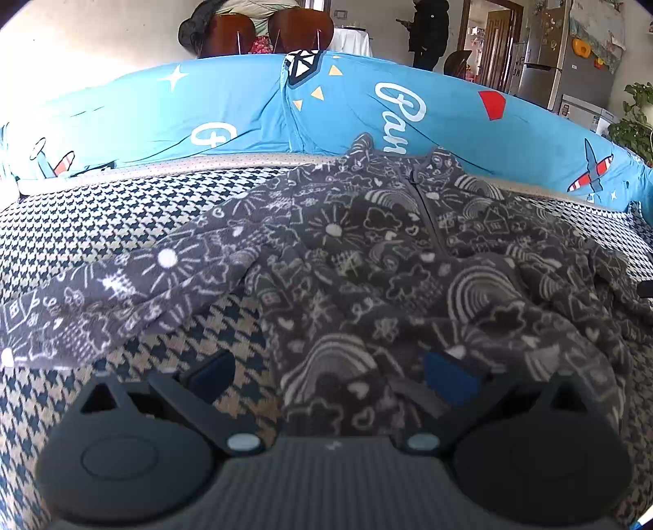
Need depth of the spot at pixel (574, 321) from the camera.
About 16.6 cm.
Is the gap between the camera and the spot at pixel (145, 151) smaller than 60 cm? Answer yes or no.
Yes.
Could you estimate how far the spot at pixel (332, 119) is from the camera?
About 40.9 cm.
How far from the camera would you say the spot at pixel (318, 320) is?
About 20.1 cm.
Estimate the camera's range to the spot at pixel (111, 148).
About 38.5 cm.
What's the as-the-crow-flies distance from the spot at pixel (112, 293) to the spot at pixel (574, 321)?
About 35.8 cm.
Can you tell me which is farther away, the spot at pixel (526, 62) or the spot at pixel (112, 293)?
The spot at pixel (526, 62).
